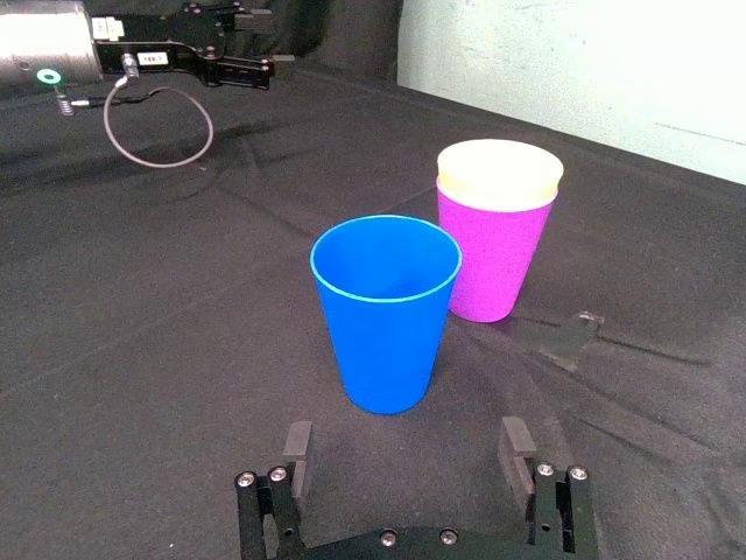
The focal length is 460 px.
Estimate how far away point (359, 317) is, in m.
0.177
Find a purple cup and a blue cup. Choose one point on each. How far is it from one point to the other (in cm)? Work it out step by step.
Purple cup: at (494, 263), depth ~ 24.3 cm
Blue cup: at (385, 316), depth ~ 17.4 cm
Offset across the image ~ 6.4 cm
Depth offset = 24.3 - 17.4 = 6.9 cm
Distance = sqrt(offset across the image**2 + depth offset**2) = sqrt(6.4**2 + 6.9**2) = 9.4 cm
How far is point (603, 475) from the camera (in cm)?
20.2
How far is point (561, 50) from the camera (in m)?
0.752
